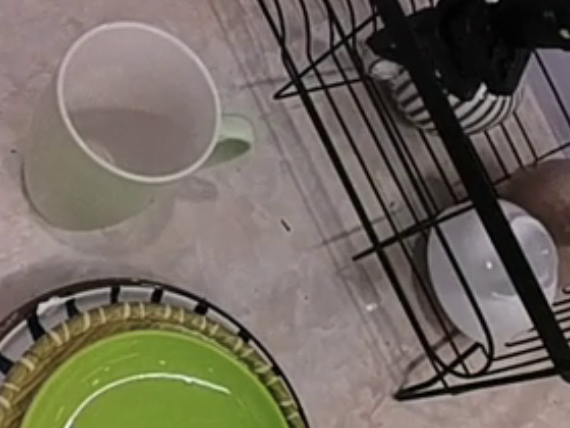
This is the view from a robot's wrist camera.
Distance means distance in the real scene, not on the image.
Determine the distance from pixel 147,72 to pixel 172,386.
15.5 cm
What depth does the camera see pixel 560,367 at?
35.1 cm
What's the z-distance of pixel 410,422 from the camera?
47.3 cm
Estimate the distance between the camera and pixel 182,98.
35.4 cm
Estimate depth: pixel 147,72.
35.6 cm
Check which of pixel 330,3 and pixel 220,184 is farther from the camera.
pixel 330,3
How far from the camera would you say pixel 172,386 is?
34.4 cm
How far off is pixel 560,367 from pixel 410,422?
15.0 cm
